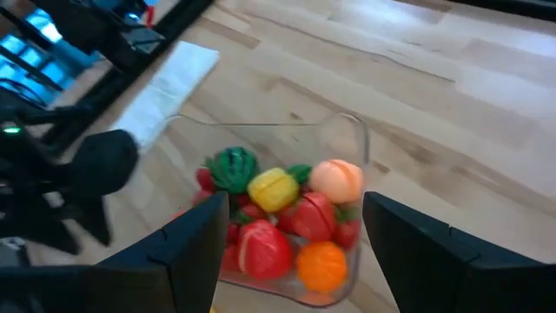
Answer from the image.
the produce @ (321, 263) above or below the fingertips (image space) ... below
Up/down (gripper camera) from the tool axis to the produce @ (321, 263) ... down
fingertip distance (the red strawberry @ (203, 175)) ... 0.285 m
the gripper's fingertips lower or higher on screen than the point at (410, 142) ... lower
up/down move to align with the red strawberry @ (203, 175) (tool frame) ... down: 0.099 m
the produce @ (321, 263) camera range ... 0.275 m
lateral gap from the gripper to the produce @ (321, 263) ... right: 0.033 m
